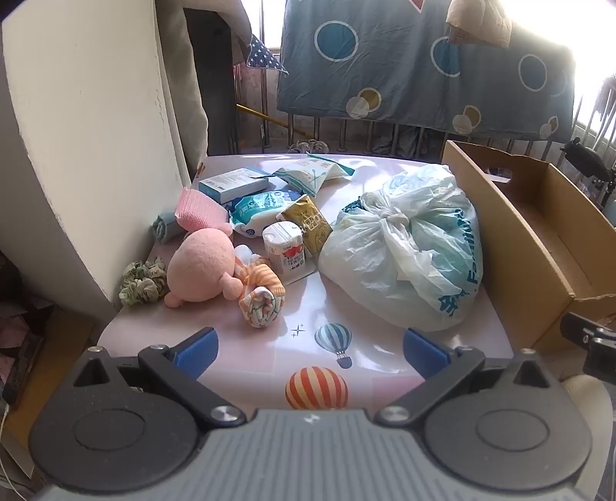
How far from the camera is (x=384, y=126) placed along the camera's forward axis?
1468 mm

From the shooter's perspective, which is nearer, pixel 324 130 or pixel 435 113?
pixel 435 113

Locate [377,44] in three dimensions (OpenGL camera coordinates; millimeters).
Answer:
(335, 1091, -1075)

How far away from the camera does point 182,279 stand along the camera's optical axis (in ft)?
1.089

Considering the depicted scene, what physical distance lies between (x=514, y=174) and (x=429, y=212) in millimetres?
360

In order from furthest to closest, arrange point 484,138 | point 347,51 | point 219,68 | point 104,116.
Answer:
point 484,138 → point 347,51 → point 219,68 → point 104,116

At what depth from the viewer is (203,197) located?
421 millimetres

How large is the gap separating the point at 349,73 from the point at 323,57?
0.500 ft

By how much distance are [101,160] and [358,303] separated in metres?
0.394

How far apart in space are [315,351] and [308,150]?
1347 mm

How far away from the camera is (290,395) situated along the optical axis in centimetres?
26.8

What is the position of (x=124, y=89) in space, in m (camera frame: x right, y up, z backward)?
(-0.269, 0.258, -0.297)

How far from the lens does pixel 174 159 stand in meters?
0.488

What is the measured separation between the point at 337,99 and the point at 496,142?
3.232 feet

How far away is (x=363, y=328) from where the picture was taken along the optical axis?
0.328 meters

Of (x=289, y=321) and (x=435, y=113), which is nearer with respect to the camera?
(x=289, y=321)

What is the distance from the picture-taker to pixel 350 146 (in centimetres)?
159.7

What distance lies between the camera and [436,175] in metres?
0.362

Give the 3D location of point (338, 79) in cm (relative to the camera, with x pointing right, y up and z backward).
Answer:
(15.0, 95.6, -124.9)

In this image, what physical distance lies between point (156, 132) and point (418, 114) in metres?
1.371

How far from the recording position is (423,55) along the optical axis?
1067 millimetres

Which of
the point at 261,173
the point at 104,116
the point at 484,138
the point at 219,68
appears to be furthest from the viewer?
the point at 484,138

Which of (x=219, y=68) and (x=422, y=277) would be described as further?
(x=219, y=68)
